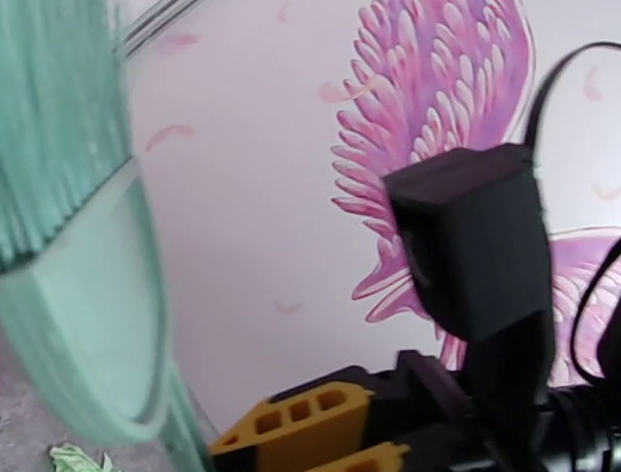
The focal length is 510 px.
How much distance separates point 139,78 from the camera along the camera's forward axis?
27.67 inches

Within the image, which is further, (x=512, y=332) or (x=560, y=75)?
(x=560, y=75)

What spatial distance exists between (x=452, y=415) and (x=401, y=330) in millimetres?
490

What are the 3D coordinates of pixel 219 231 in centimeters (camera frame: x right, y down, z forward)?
(-12.4, -0.7, 68.0)

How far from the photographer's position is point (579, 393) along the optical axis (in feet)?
0.554

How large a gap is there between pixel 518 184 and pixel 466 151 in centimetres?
2.8

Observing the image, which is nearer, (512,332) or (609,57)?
(512,332)

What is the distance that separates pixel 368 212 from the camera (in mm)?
644

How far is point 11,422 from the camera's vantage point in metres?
0.317

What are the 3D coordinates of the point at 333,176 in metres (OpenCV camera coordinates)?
(0.031, -0.078, 0.653)

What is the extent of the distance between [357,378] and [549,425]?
0.253ft

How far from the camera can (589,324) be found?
0.590 meters

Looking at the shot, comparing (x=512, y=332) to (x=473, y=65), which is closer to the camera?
(x=512, y=332)

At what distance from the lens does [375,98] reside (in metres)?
0.645

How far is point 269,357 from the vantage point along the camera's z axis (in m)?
0.664

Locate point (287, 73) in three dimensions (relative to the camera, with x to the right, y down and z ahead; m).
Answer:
(-0.029, -0.224, 0.666)

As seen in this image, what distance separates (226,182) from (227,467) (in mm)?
551

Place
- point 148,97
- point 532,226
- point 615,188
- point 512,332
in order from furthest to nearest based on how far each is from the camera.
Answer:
point 148,97 > point 615,188 > point 512,332 > point 532,226

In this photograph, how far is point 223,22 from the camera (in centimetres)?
68.2

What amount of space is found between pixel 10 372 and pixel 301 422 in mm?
310

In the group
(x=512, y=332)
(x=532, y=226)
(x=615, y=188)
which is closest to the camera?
(x=532, y=226)

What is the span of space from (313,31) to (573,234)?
44.4 cm

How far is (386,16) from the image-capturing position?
2.109 feet
